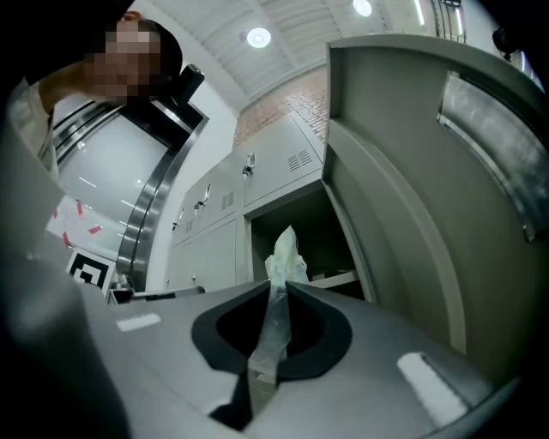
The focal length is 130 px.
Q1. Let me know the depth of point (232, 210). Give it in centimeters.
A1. Roughly 42.6 cm.

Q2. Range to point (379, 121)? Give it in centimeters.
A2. Roughly 8.8 cm.

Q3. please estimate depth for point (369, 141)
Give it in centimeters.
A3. Roughly 11.4 cm.

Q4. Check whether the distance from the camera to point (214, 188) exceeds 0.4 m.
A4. Yes.

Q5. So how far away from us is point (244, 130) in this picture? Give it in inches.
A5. Roughly 69.5 in.

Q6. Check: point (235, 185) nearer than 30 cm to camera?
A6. No.

